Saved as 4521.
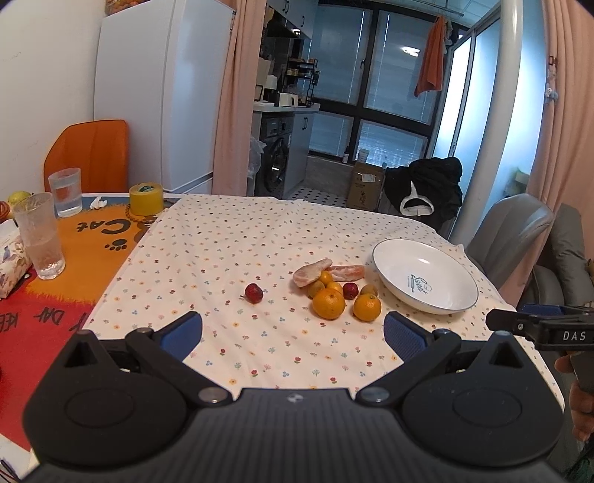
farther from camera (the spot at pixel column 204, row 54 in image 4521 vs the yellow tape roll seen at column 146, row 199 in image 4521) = spot at pixel column 204, row 54 in image 4521
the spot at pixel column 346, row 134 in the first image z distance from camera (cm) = 279.0
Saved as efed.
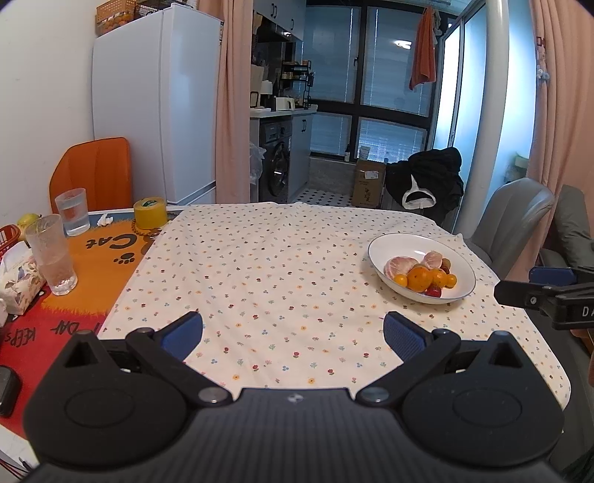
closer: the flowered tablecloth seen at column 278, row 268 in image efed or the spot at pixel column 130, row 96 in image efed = flowered tablecloth seen at column 278, row 268 in image efed
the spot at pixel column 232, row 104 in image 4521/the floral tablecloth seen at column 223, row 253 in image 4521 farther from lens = spot at pixel column 232, row 104 in image 4521
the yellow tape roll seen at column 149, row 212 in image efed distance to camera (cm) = 55.4
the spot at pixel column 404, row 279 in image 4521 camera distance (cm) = 46.3
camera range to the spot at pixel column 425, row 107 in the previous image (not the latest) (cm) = 235.1
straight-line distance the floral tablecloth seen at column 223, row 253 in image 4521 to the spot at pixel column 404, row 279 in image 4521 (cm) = 31.9
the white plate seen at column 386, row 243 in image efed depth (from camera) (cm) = 51.2
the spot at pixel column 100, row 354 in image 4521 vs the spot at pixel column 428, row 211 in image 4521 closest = spot at pixel column 100, row 354 in image 4521
